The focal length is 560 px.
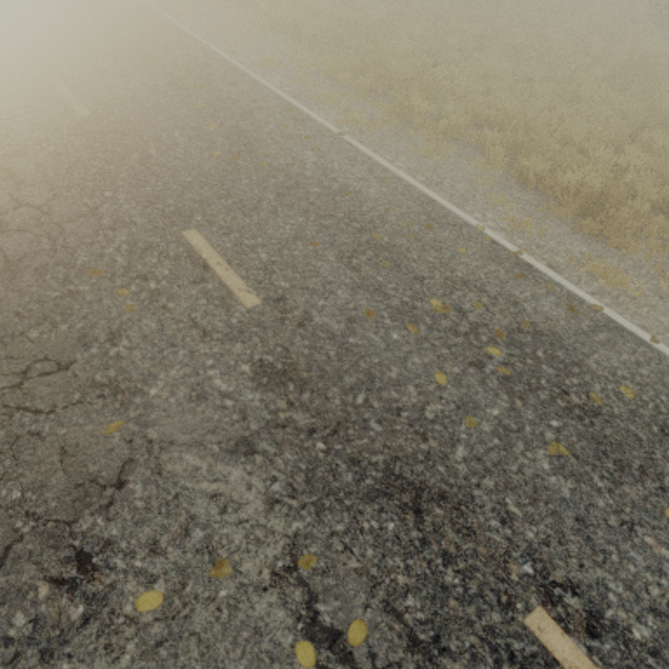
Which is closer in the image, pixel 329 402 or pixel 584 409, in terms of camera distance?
pixel 329 402

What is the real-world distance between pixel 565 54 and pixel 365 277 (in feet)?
43.2

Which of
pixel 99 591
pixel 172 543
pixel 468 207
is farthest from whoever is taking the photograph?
pixel 468 207

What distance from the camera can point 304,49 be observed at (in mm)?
12452

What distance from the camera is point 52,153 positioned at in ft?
23.9

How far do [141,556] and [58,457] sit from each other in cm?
104

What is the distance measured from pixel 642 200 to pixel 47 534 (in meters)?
8.72

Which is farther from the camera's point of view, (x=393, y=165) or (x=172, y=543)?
(x=393, y=165)

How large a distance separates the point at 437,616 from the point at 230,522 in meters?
1.49

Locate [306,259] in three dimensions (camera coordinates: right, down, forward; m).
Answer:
(-0.32, -0.87, 6.29)

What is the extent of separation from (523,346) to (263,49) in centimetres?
1026

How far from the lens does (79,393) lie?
4.61 m

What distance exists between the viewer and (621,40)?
53.3 ft

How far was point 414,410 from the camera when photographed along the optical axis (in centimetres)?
488

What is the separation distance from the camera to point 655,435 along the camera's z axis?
510cm

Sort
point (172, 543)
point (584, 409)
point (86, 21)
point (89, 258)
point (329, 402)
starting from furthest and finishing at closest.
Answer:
point (86, 21)
point (89, 258)
point (584, 409)
point (329, 402)
point (172, 543)

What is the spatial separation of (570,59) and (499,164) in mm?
8031

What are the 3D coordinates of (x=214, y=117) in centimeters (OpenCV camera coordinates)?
(-196, -357, 884)

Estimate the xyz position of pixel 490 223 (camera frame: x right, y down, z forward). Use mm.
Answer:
(2261, -1630, 7917)

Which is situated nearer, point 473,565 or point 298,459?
point 473,565

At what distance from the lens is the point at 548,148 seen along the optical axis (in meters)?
9.21

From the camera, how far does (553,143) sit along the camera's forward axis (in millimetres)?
10005

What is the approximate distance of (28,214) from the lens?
6257 millimetres
